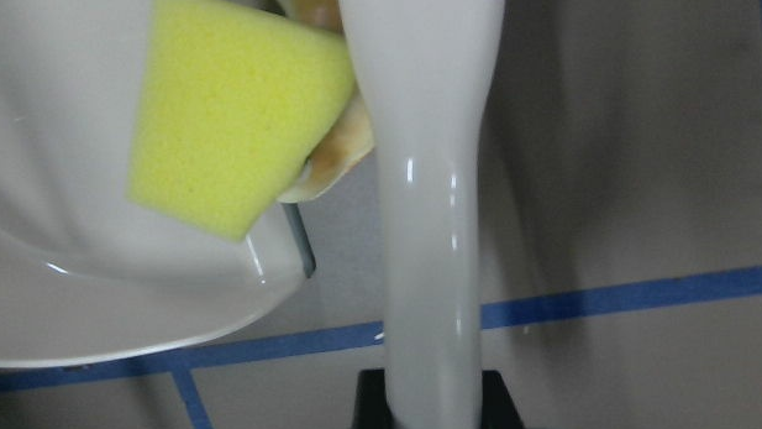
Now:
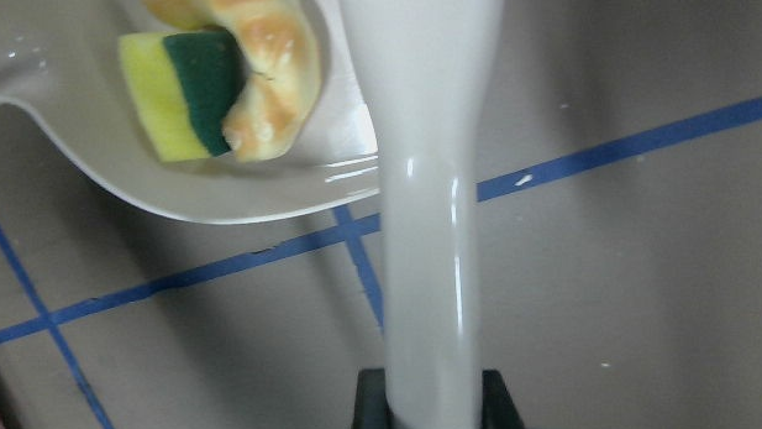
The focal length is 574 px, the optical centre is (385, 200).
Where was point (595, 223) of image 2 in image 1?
hidden
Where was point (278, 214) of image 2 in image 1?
[64, 353]
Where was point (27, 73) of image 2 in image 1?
out of view
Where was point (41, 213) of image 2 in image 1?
out of view
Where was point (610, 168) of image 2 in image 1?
[486, 336]
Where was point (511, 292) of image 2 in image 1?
out of view
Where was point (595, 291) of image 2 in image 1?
out of view
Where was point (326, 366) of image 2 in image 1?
out of view
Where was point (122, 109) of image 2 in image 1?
out of view
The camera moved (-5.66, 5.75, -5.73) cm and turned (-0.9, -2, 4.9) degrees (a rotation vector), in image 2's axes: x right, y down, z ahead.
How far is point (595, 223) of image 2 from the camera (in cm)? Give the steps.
Same point in image 1: hidden, so can't triangulate
Estimated depth ≈ 27.8 cm
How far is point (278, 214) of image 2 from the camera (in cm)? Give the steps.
Same point in image 1: (64, 353)
Lens distortion: small
With the camera's turn undone = (64, 353) rotated by (0.9, 2, -4.9) degrees = (105, 366)
Shift in x = 105 − 278 = -173 px
Pixels from centre = 105 − 385 = -280 px
Depth = (focal length × move right − pixels from centre × move ahead) / shift = (574 × (-5.66) − (-280) × (-5.73)) / (-173) = (-3248.84 − 1604.4) / (-173) = -4853.24 / (-173) = 28.1 cm
